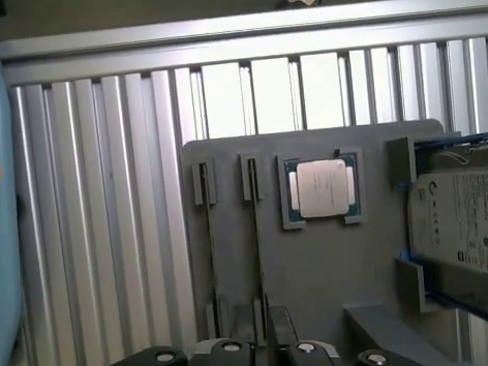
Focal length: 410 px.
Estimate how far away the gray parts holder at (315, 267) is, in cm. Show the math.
True size ≈ 17.4 cm
Edges: (191, 256), (407, 240)
Apparent size = √((407 − 191)² + (256 − 240)²) = 217 px
Depth = focal length × true size / apparent size = 410 × 17.4 / 217 = 32.9 cm
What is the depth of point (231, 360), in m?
0.10
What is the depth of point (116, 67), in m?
0.33
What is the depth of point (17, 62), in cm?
33.6
